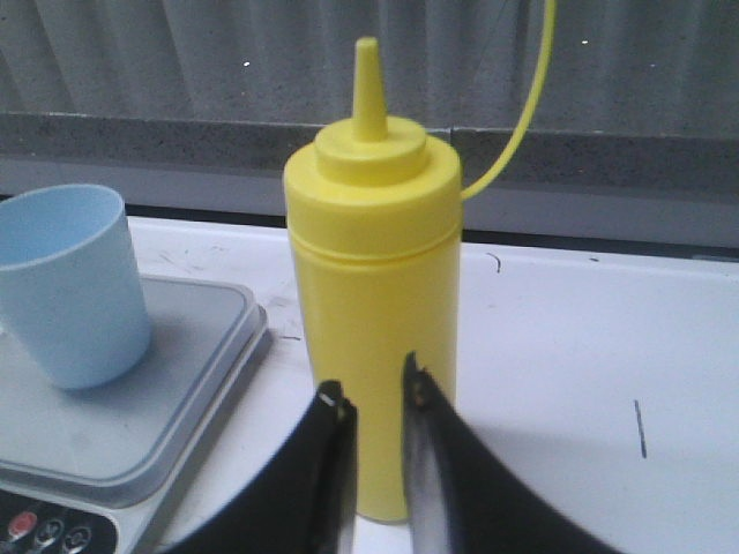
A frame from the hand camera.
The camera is 0.244 m above the table.
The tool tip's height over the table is 0.152 m.
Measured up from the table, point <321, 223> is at 0.150 m.
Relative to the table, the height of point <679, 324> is 0.000 m.
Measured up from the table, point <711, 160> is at 0.078 m.
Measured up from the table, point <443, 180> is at 0.159 m.
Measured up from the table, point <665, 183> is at 0.060 m.
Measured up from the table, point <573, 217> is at 0.024 m.
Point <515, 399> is 0.000 m above the table.
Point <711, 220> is 0.029 m above the table.
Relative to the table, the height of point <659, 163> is 0.075 m.
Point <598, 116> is 0.093 m above the table.
